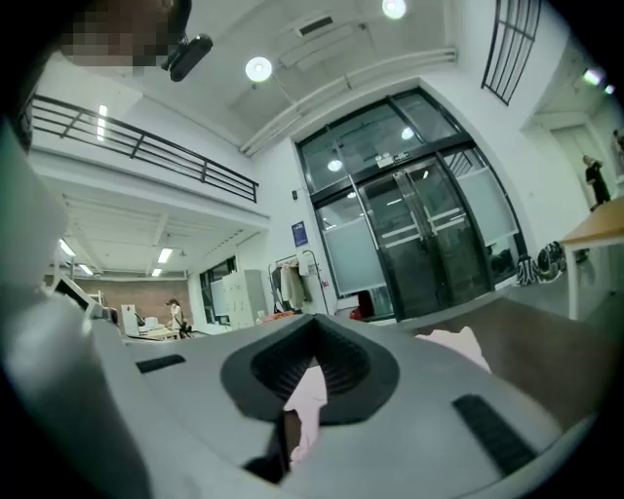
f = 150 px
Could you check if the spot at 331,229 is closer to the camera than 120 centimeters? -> no
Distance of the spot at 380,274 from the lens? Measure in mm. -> 2309 millimeters
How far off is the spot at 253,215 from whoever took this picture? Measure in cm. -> 283.4 centimeters
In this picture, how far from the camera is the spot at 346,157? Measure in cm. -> 281.5 centimeters
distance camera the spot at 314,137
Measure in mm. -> 3262 millimeters
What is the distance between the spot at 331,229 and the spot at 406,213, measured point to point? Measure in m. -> 1.369 meters
